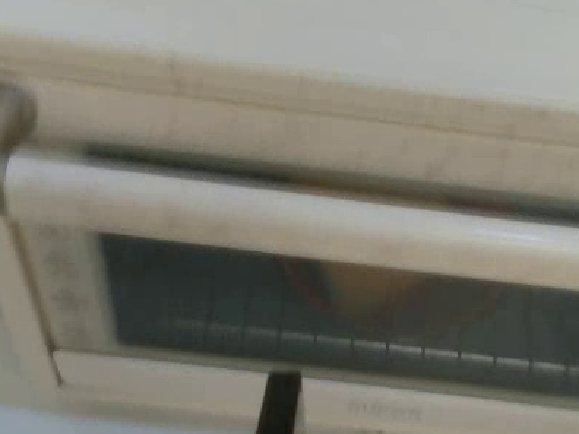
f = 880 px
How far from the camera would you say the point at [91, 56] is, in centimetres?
34.1 cm.

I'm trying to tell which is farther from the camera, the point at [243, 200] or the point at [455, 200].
The point at [455, 200].

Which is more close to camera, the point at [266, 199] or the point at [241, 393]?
The point at [266, 199].

